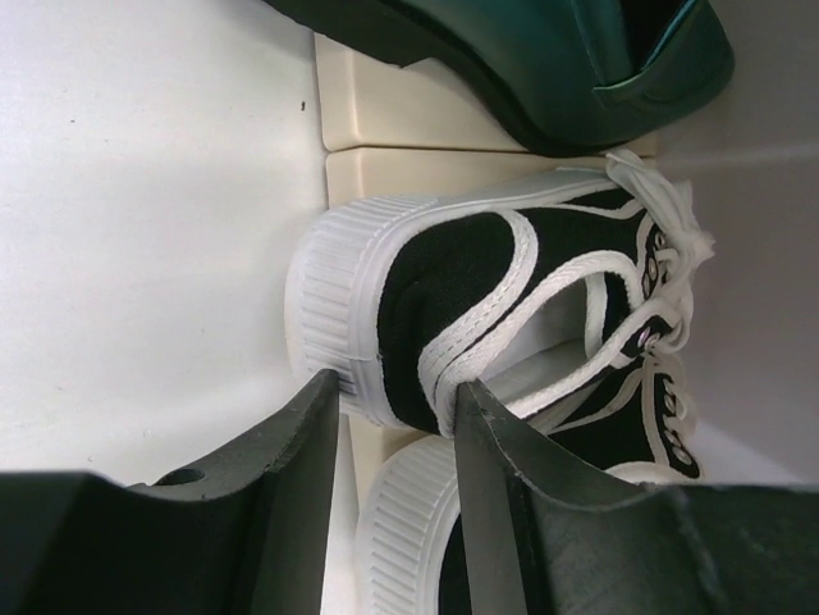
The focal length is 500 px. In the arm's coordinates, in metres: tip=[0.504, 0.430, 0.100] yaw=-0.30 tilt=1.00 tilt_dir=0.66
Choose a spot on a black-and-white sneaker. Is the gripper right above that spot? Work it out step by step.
Black-and-white sneaker: at (532, 285)
Where the gripper would land: (397, 379)
Gap right in the picture ≈ 0.018 m
Gap up in the picture ≈ 0.029 m
Picture right, in the arm's axes = (cos(yaw), sin(yaw)) = (cos(-0.30), sin(-0.30)) = (0.955, -0.296)
Picture up, in the arm's axes = (-sin(yaw), cos(yaw)) = (0.296, 0.955)
Move = gap right × picture right + gap up × picture up = 0.018 × (0.955, -0.296) + 0.029 × (0.296, 0.955) = (0.026, 0.022) m
New position = tip + move = (0.504, 0.430) + (0.026, 0.022) = (0.530, 0.452) m
Distance to move = √(0.026² + 0.022²) = 0.034 m
Lined up (within 0.02 m)? 0.034 ≥ 0.02, so no
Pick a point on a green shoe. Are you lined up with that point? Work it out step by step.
Green shoe: at (579, 76)
Where the gripper would land: (397, 379)
Gap right in the picture ≈ 0.077 m
Gap up in the picture ≈ 0.101 m
Picture right, in the arm's axes = (cos(yaw), sin(yaw)) = (cos(-0.30), sin(-0.30)) = (0.955, -0.296)
Picture up, in the arm's axes = (-sin(yaw), cos(yaw)) = (0.296, 0.955)
Move = gap right × picture right + gap up × picture up = 0.077 × (0.955, -0.296) + 0.101 × (0.296, 0.955) = (0.103, 0.074) m
New position = tip + move = (0.504, 0.430) + (0.103, 0.074) = (0.607, 0.504) m
Distance to move = √(0.103² + 0.074²) = 0.127 m
Lined up (within 0.02 m)? 0.127 ≥ 0.02, so no
